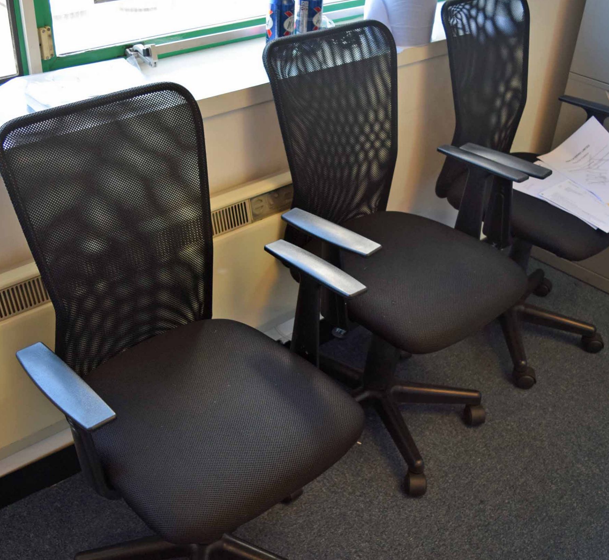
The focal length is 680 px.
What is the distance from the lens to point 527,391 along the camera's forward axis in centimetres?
212

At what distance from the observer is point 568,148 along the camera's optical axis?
2280 mm

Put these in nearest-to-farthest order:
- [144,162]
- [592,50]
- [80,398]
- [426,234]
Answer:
1. [80,398]
2. [144,162]
3. [426,234]
4. [592,50]

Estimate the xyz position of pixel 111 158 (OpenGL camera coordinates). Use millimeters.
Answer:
(-368, 231, -1299)

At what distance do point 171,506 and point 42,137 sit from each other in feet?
2.22

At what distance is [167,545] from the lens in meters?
1.48

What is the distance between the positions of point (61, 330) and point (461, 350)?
4.56 ft

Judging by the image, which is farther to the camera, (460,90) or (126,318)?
(460,90)

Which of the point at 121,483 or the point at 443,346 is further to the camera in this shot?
the point at 443,346

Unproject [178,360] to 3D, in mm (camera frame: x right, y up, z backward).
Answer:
(-262, -168, -1417)

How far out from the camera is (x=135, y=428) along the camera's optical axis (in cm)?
127

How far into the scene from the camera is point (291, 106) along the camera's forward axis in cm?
163

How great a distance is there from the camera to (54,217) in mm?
1231

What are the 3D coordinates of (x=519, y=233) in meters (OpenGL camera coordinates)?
(0.63, 0.14, -2.03)

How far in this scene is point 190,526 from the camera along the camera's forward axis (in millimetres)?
1131

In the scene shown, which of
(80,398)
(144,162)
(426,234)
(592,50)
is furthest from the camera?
(592,50)

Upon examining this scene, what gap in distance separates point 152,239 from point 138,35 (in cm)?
75

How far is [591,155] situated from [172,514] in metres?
1.77

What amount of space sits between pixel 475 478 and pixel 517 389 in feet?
1.33

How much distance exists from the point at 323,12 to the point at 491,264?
103 centimetres

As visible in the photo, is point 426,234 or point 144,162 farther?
point 426,234

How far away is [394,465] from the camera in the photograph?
186cm

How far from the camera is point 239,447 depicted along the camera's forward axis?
124 cm
